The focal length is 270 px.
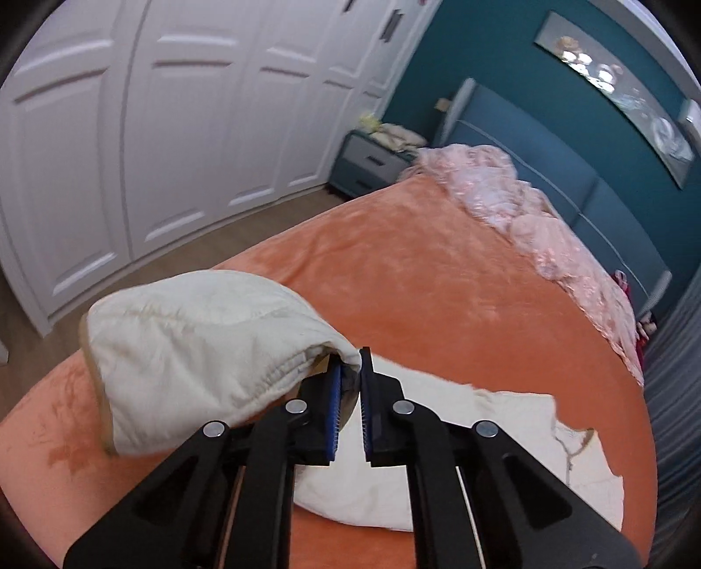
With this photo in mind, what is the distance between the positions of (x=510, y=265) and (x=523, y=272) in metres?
0.073

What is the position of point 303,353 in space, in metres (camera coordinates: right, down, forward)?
(-0.020, 0.030, 0.109)

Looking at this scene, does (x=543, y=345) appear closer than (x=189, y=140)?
Yes

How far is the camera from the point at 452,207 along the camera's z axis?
0.921 m

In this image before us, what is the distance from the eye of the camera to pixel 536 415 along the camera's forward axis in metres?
0.306

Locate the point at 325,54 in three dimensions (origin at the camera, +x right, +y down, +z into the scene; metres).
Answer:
(-0.105, -0.935, 0.797)

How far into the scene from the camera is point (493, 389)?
1.176 feet

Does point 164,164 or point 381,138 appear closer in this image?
point 164,164

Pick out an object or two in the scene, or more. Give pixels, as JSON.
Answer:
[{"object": "jacket sleeve", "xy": [197, 345]}]

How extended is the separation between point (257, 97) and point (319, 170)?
71.4 centimetres

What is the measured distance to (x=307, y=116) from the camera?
40.44 inches

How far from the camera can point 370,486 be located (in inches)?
6.94

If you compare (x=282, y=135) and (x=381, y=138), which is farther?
(x=381, y=138)

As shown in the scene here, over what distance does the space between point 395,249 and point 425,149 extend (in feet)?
3.102

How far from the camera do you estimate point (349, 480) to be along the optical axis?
7.00 inches

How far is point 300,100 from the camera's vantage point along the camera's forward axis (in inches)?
35.78

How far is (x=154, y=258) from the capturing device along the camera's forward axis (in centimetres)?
76.9

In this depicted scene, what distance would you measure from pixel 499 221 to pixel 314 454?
113.1cm
